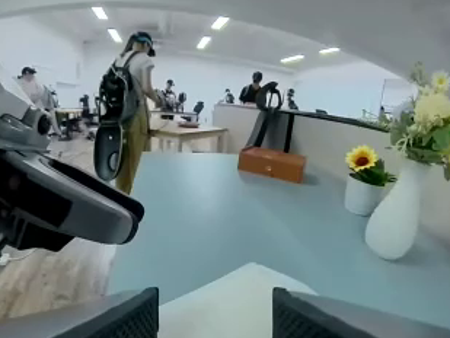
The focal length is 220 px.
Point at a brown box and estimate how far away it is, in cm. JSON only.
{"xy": [271, 163], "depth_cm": 78.1}
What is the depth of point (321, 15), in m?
2.397
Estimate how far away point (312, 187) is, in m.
0.726
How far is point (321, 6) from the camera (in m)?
2.330
